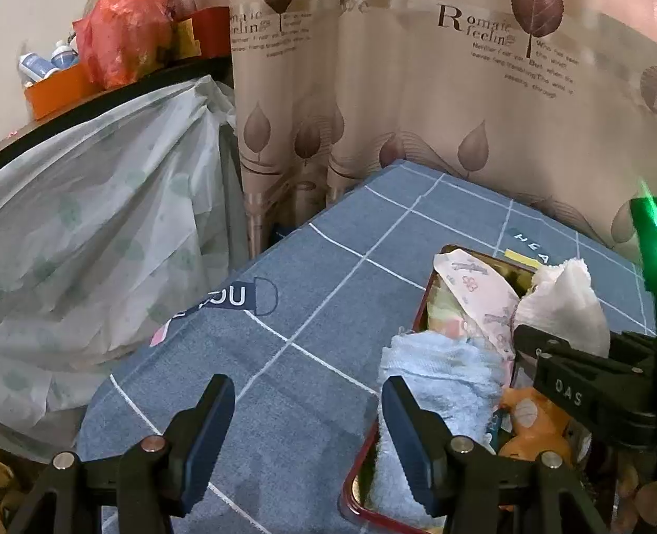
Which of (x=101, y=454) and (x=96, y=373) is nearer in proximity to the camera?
(x=101, y=454)

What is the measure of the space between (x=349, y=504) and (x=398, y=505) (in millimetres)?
27

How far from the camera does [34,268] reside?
0.39 m

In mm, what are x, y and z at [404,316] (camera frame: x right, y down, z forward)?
(68, 44, 280)

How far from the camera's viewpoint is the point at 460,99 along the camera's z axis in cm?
42.6

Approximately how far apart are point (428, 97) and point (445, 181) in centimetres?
14.2

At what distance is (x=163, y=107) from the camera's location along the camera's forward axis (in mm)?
522

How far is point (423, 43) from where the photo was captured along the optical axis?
0.40 meters

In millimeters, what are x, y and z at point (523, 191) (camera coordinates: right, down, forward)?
(316, -128, 443)

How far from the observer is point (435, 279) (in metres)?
0.24

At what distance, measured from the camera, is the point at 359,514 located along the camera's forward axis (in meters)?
0.12

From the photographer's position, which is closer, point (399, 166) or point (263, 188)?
point (399, 166)

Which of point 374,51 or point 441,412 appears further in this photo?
point 374,51

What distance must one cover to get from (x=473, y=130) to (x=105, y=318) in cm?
77.6

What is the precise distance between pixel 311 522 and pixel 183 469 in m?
0.14

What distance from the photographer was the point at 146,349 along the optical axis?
229 millimetres

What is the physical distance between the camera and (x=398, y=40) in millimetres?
413

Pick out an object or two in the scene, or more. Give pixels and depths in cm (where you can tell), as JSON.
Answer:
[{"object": "leaf-print curtain", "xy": [418, 90], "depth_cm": 45.9}, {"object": "white cloth", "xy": [559, 300], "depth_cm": 15.9}, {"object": "orange box", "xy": [56, 90]}, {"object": "tin", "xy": [360, 501], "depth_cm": 12.8}, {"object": "blue towel", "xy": [439, 378], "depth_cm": 15.0}, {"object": "orange toy", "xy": [533, 425], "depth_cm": 14.7}]
